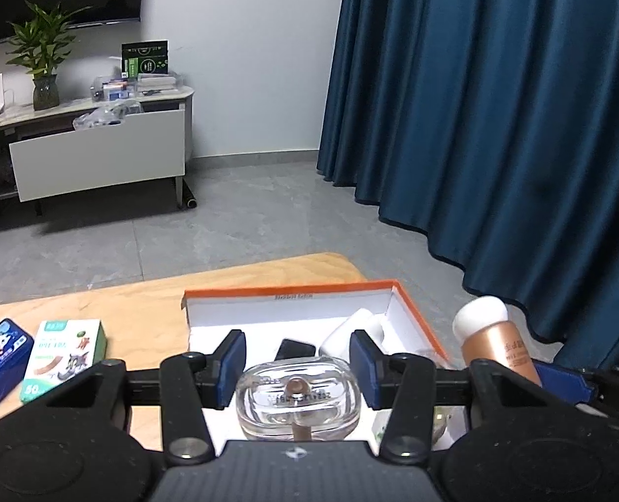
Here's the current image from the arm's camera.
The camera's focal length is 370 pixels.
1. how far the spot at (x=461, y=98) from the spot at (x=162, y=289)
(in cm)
105.5 cm
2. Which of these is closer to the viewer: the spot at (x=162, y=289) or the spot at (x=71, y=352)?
the spot at (x=71, y=352)
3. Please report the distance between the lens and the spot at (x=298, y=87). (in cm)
154.6 cm
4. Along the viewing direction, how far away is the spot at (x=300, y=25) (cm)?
136.5 cm
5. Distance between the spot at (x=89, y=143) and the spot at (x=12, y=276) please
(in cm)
46.8 cm
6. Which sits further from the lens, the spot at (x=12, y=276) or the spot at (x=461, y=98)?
the spot at (x=461, y=98)
